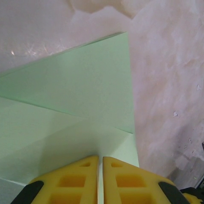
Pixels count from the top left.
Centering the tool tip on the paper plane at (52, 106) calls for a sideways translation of 0.020 m left.
